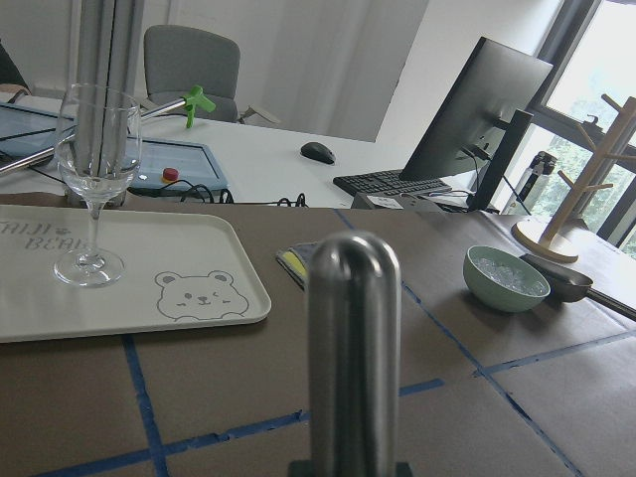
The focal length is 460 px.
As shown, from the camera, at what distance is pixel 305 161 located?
4.426ft

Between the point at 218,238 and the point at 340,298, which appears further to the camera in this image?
the point at 218,238

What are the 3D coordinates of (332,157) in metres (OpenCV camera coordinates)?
(0.042, -0.252, 1.389)

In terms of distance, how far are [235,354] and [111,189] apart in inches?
8.00

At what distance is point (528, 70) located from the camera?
3.625ft

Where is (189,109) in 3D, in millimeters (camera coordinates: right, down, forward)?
(-347, -354, 1243)

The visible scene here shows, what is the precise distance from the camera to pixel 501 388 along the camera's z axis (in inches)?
21.96

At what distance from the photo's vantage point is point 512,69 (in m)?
1.031

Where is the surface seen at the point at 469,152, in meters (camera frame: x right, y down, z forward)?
(0.378, -0.222, 1.157)

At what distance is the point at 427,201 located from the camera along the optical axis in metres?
1.166

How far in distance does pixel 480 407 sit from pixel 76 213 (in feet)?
1.773

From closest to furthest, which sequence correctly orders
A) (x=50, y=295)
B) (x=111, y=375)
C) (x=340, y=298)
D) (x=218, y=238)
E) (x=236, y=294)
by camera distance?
(x=340, y=298), (x=111, y=375), (x=50, y=295), (x=236, y=294), (x=218, y=238)

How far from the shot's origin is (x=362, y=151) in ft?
5.242

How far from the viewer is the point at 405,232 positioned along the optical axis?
86.8cm

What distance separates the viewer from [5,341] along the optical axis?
1.295ft

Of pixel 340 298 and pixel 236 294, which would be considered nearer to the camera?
pixel 340 298

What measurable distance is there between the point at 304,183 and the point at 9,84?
0.816 metres

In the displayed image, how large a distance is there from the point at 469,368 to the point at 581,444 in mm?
141

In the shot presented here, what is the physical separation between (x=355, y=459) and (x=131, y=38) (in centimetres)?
56.4

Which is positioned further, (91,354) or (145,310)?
(145,310)

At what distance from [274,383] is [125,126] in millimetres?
285

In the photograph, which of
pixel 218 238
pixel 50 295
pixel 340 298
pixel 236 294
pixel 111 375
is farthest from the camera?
pixel 218 238

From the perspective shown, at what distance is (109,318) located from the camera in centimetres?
45.8
